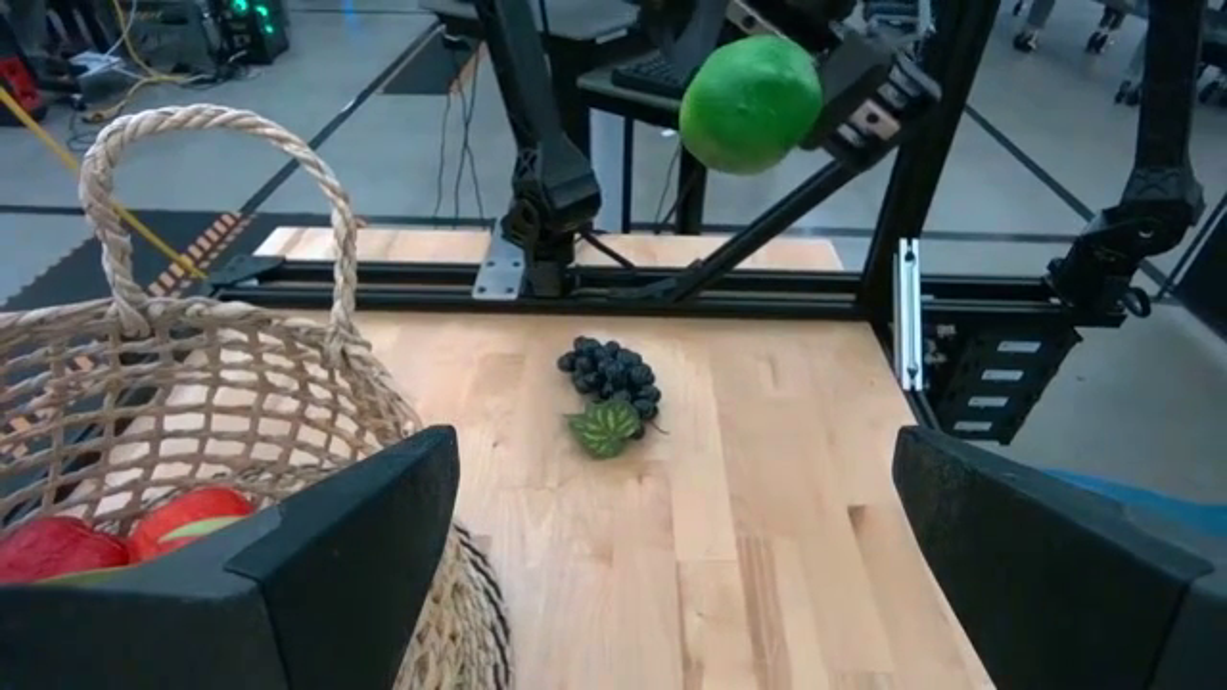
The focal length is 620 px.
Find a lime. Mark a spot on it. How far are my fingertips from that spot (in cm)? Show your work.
Where the fingertips would meet: at (676, 459), depth ≈ 11.0 cm
Lime: at (752, 102), depth ≈ 23.4 cm
Forward = object depth − fingertip depth = 23.4 − 11.0 = 12.4 cm
Right of the fingertips ≈ 4.0 cm
Down from the fingertips ≈ -11.3 cm
Straight-line distance = √(forward² + right² + down²) = √(12.4² + 4.0² + (-11.3)²) = 17.2 cm
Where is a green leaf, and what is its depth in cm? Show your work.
Pixel: (602, 428)
Opposite edges: (581, 441), (635, 412)
Size in pixels = √((635 − 581)² + (441 − 412)²) = 61 px
True size ≈ 5.2 cm
Distance = focal length × true size ÷ size in pixels = 620 × 5.2 ÷ 61 = 52.9 cm
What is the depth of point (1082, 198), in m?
3.001
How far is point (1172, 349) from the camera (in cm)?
201.9
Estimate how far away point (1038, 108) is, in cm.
397.4
